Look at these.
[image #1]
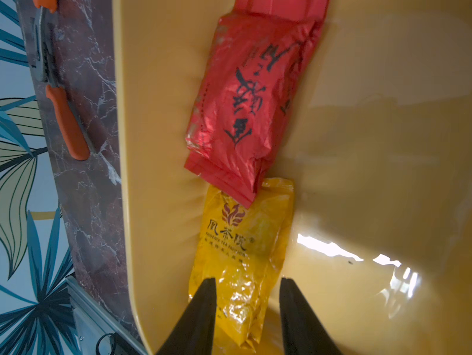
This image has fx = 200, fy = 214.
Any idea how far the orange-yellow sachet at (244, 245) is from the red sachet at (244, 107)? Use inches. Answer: 2.7
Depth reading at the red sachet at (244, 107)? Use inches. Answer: 3.8
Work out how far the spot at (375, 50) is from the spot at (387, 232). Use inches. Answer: 3.2
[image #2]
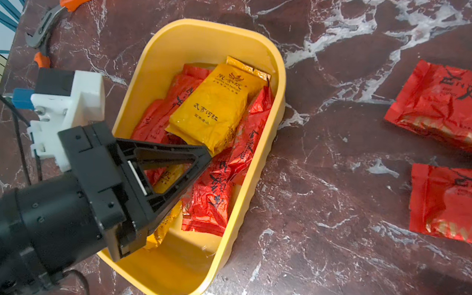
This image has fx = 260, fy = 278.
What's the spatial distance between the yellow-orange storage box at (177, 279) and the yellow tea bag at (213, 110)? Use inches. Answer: 6.4
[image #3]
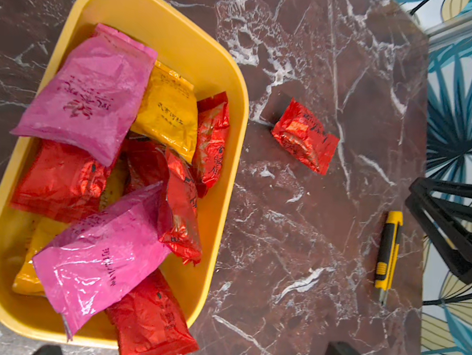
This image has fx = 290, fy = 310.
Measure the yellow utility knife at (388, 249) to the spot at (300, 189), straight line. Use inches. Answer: 8.8
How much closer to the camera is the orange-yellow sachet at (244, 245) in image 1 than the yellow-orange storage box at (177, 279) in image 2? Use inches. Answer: 5.5
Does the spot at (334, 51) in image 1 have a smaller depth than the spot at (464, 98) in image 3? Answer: Yes.
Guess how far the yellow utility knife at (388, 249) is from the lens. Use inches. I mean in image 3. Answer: 21.3
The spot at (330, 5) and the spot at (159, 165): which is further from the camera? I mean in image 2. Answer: spot at (330, 5)
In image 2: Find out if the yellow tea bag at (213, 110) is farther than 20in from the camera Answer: No.
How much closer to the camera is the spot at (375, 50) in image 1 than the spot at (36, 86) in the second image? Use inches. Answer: 4.3
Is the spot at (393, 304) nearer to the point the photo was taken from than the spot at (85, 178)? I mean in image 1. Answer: Yes.
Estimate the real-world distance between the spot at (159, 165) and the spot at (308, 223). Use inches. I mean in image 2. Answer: 6.0
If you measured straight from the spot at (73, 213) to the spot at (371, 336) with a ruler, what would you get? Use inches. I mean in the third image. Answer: 20.4
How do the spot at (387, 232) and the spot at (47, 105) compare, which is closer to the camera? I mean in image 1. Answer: spot at (387, 232)
